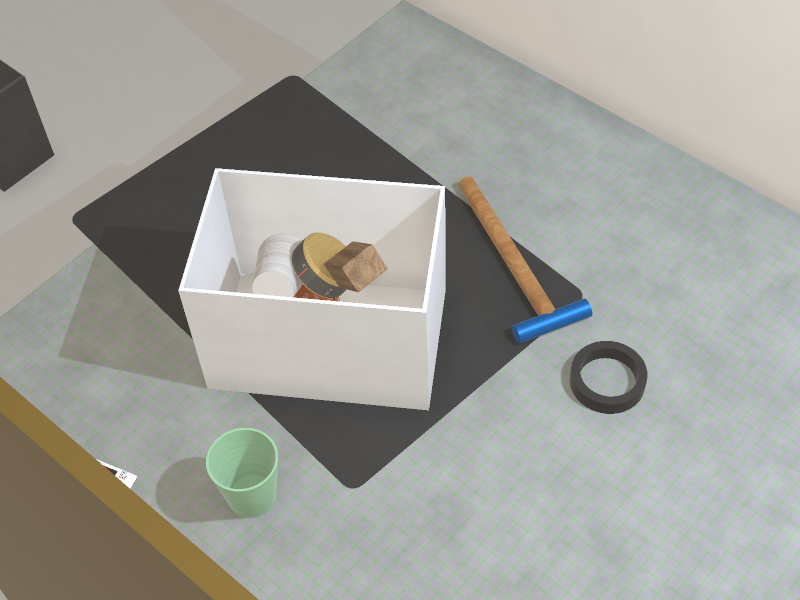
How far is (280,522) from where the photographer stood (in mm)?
1522

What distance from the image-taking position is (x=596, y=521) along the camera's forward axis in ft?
4.950

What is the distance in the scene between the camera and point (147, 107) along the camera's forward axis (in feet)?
9.470

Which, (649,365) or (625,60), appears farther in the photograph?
(625,60)

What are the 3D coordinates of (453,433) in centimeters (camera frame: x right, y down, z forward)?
(7.0, 17.4, 159.0)

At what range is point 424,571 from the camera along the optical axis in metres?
1.477

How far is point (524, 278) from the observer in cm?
170.6

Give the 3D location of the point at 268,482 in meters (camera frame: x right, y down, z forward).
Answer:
(-0.157, 0.219, 1.461)

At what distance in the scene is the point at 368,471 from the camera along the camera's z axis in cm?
156.0

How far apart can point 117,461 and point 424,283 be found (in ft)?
1.581

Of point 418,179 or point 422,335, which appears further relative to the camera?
point 418,179

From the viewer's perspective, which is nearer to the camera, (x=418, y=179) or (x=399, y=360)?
(x=399, y=360)

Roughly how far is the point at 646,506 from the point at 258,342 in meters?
0.526

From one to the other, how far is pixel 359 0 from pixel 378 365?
176.6cm

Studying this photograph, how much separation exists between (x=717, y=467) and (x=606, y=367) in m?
0.199

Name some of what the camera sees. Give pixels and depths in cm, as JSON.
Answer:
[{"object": "block", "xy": [356, 266], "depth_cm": 149.1}]

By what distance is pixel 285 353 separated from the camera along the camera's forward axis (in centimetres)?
154.6

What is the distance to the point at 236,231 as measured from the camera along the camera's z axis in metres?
1.676
